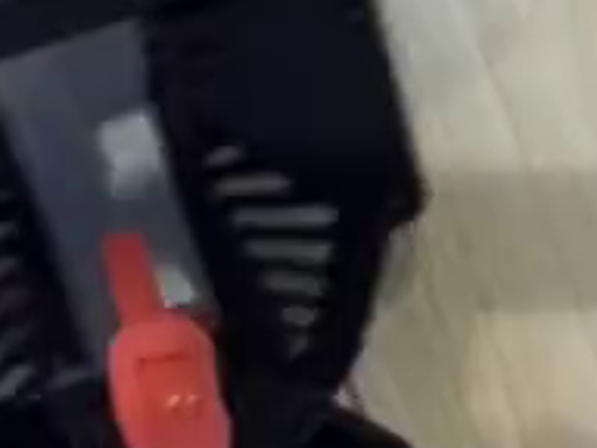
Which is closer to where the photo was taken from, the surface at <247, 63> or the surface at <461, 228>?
The surface at <247, 63> is closer to the camera.
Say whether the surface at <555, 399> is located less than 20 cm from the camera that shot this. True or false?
false
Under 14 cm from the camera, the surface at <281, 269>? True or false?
false
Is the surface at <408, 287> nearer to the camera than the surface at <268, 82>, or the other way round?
It's the surface at <268, 82>.
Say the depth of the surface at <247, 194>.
21.3 cm, roughly.
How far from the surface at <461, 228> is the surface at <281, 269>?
Estimated: 9.3 cm.
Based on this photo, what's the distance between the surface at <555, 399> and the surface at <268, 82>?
That's roughly 13.7 cm.
